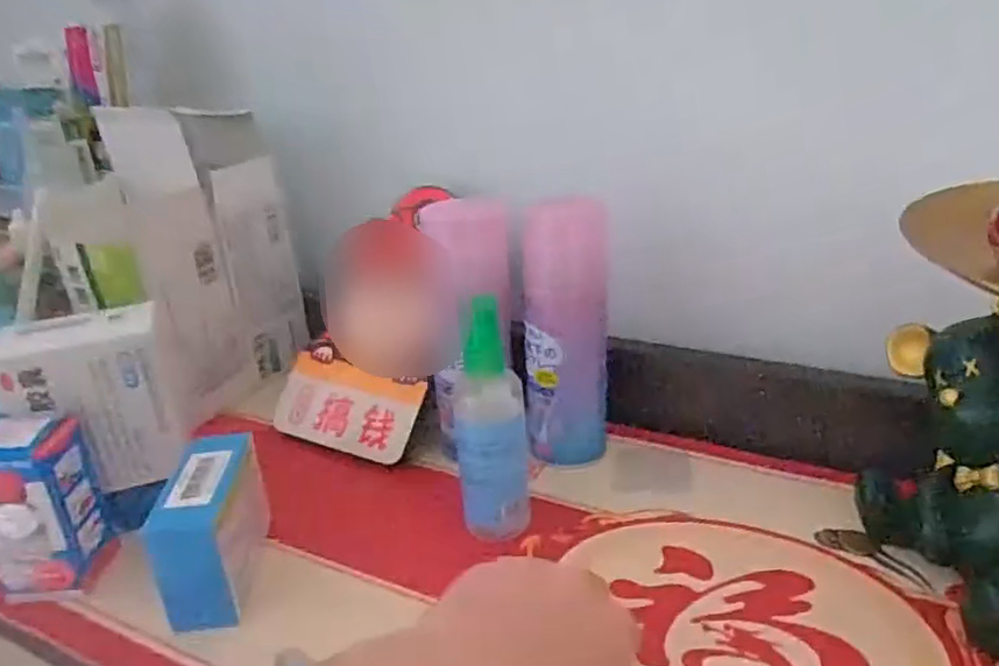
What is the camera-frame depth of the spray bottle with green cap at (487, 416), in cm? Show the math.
Edge pixels: (474, 296), (502, 540)
Physical size across the view ≈ 13.6 cm
Apparent size = √((502 − 474)² + (540 − 296)²) = 246 px
Focal length ≈ 750 px
Depth = focal length × physical size / apparent size = 750 × 13.6 / 246 = 41.5 cm
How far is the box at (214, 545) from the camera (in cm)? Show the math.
Edge pixels: (205, 436), (205, 630)
Physical size across the view ≈ 10.5 cm
Apparent size = 630 − 436 = 194 px
Depth = focal length × physical size / apparent size = 750 × 10.5 / 194 = 40.6 cm
